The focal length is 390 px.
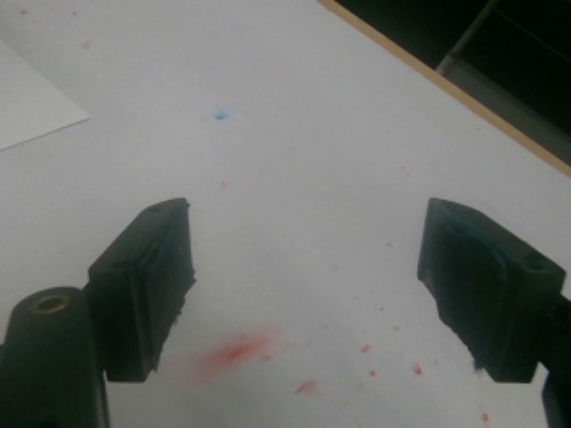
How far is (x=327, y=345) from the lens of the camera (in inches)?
6.74

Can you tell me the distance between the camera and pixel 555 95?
1.527 meters

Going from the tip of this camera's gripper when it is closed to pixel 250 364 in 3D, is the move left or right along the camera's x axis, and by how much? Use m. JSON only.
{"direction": "left", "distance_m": 0.020}

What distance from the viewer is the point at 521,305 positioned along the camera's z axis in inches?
2.92

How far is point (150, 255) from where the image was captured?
73 mm

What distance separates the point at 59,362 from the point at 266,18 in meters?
0.372

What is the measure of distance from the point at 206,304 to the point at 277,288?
3.5 centimetres

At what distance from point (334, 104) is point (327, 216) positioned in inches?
4.89

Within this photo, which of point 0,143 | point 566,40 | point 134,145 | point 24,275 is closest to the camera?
point 24,275

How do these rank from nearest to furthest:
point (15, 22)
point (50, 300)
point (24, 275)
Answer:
point (50, 300) < point (24, 275) < point (15, 22)

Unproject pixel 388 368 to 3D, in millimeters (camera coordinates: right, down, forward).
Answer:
(46, 70, 176)

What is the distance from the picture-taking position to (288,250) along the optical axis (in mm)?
196

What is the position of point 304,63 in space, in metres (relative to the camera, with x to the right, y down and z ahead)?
(0.016, -0.130, 0.334)

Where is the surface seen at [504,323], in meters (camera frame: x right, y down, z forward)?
(0.043, 0.022, 0.077)

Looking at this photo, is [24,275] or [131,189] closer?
[24,275]

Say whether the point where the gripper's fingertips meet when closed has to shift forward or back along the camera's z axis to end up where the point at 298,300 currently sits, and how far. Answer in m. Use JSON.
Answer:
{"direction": "forward", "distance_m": 0.068}

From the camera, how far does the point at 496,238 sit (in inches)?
3.27

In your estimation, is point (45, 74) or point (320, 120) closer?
point (45, 74)

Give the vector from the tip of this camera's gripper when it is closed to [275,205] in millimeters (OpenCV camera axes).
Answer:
(-11, -13, 100)

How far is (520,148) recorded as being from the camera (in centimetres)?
40.4

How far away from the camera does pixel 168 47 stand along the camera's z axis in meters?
0.271

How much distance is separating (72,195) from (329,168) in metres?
0.151

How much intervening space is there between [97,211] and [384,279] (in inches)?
5.78

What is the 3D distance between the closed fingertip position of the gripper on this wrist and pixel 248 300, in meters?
0.068

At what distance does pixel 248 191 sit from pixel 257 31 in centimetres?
19.6

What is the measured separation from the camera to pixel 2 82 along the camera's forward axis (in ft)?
0.635

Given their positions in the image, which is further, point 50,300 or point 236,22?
point 236,22
